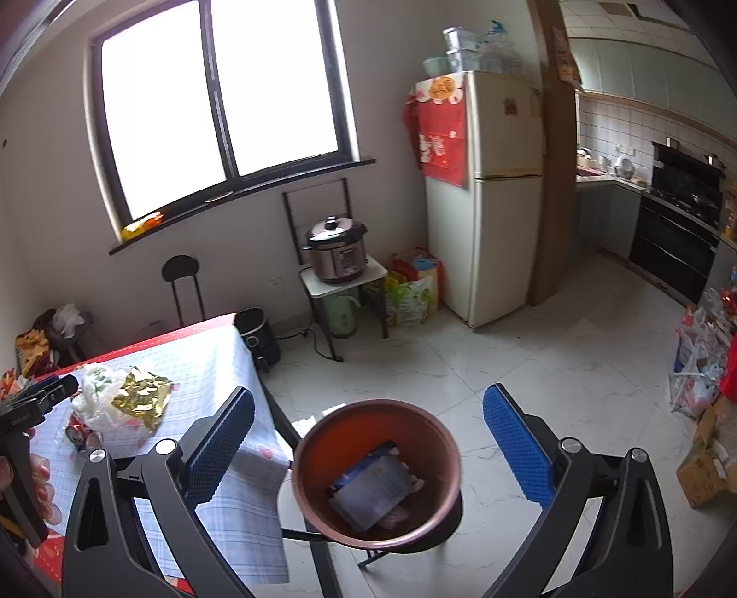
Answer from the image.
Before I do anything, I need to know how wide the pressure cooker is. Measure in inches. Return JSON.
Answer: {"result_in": 11.4}
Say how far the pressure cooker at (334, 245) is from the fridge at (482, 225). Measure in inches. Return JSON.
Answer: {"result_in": 26.8}
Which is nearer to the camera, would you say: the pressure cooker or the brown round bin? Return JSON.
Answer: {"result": "brown round bin"}
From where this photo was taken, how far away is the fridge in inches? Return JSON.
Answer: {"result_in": 46.7}
